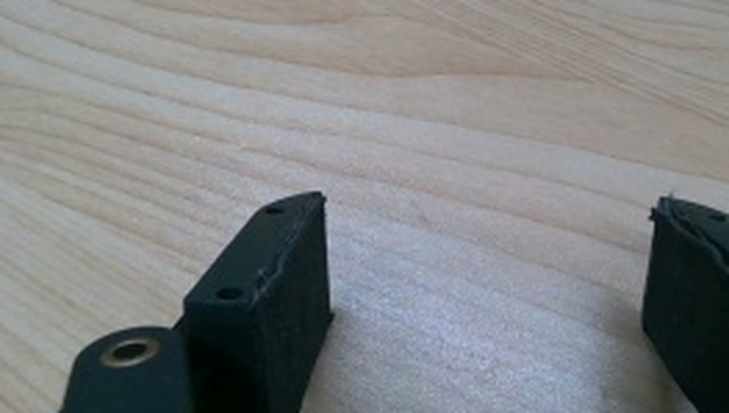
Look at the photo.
So how far away from us is the surface at <29, 278> in this picture (centimetres)? Round it.
12
Find the depth of the surface at <23, 336>. In centimetres, please. Round it.
11
Which one's nearer, the surface at <516, 145> or the surface at <458, 408>?
surface at <458, 408>
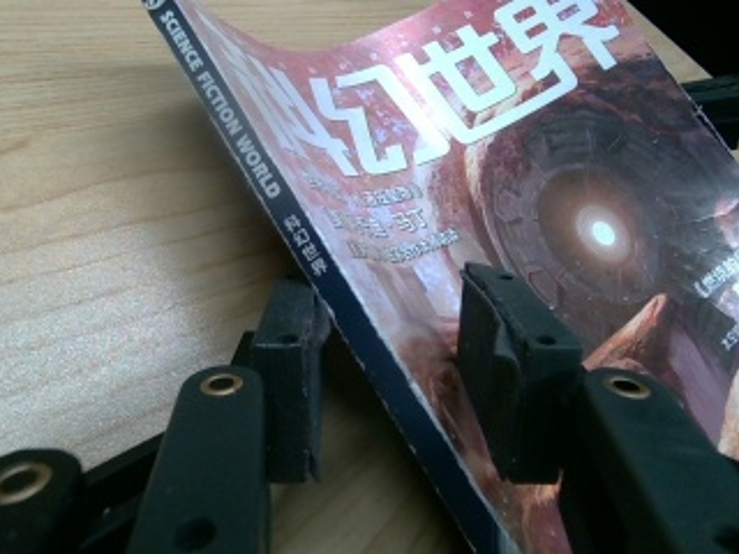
So how far away from us is the surface at <407, 255> in this picture (centimetres)? Round it.
12
Find the depth of the surface at <75, 183>. In centimetres, please. Round it.
11
Which one's nearer, the surface at <47, 261> or the surface at <566, 49>?
surface at <47, 261>
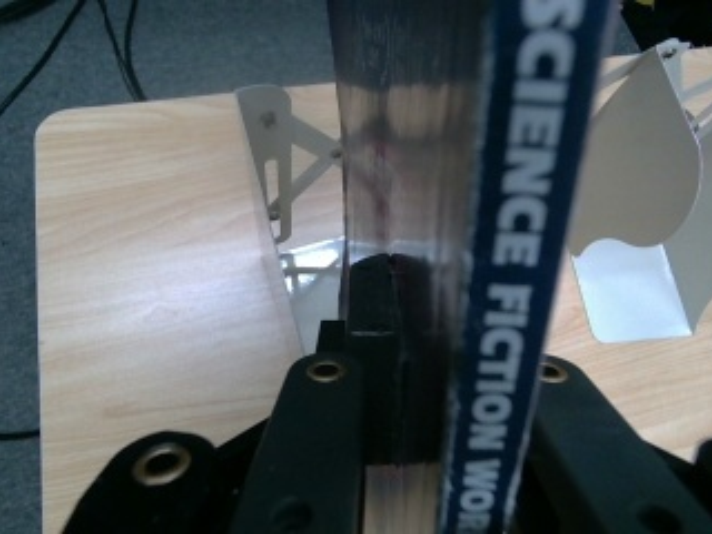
So how far away from us is the surface at <63, 116> in this picture (centimetres)? Round it.
37
Find the depth of the surface at <225, 339>. In centimetres, please. Round it.
33
Which one's nearer, the surface at <161, 103> or the surface at <154, 383>?
surface at <154, 383>
